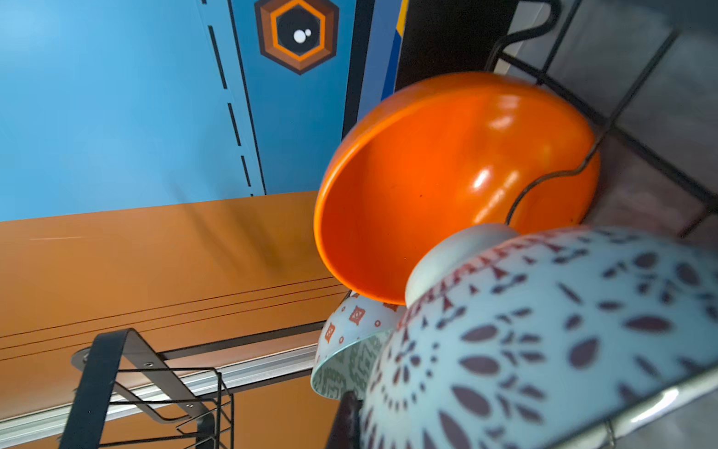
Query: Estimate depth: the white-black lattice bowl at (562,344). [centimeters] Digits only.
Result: 5
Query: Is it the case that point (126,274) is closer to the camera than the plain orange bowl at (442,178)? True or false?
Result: false
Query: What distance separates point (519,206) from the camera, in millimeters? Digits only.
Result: 142
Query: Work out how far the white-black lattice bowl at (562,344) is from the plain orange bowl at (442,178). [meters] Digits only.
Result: 0.10
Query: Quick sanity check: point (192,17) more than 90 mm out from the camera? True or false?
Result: true
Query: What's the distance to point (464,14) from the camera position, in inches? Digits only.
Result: 5
